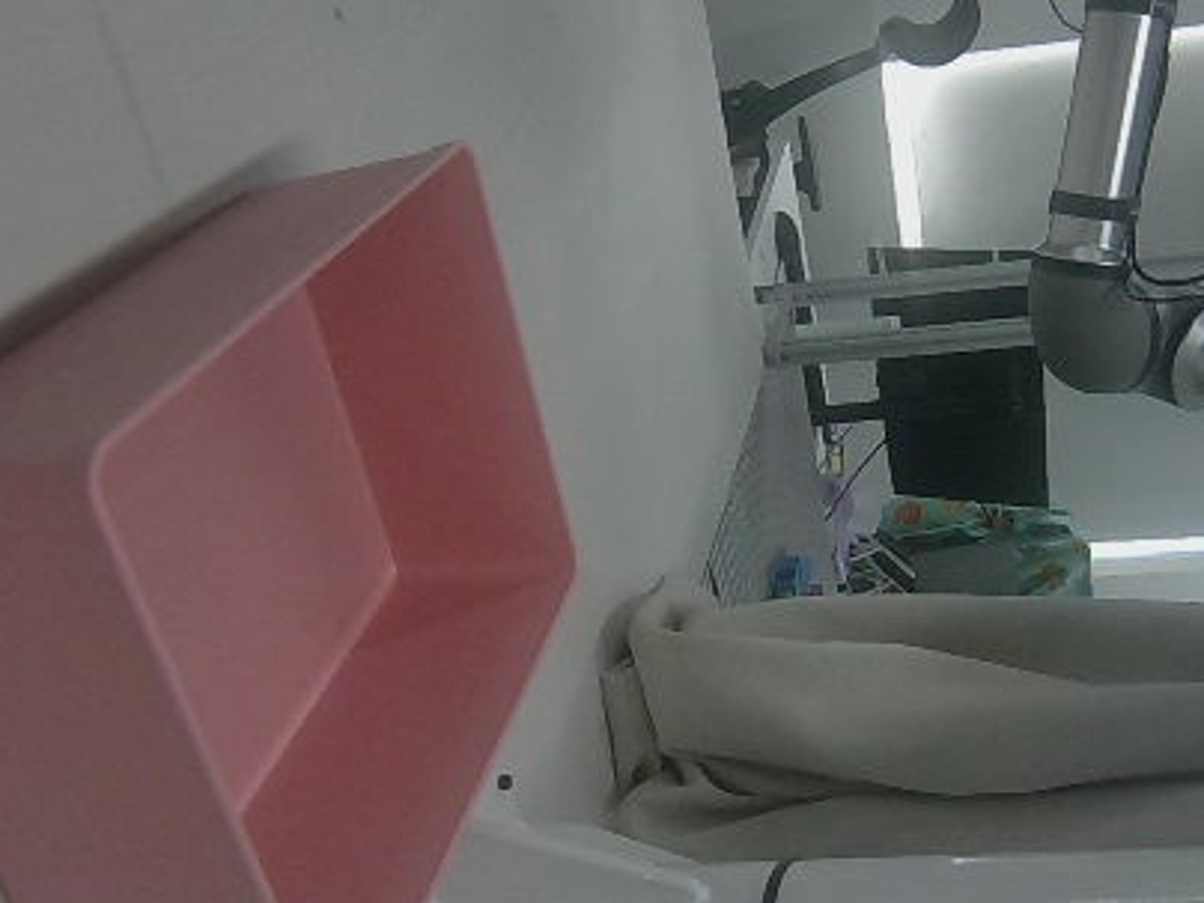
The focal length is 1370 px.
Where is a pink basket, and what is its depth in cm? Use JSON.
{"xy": [204, 588], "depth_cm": 57.8}
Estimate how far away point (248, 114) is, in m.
0.642
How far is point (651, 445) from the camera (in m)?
1.293
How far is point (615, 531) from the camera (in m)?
1.154
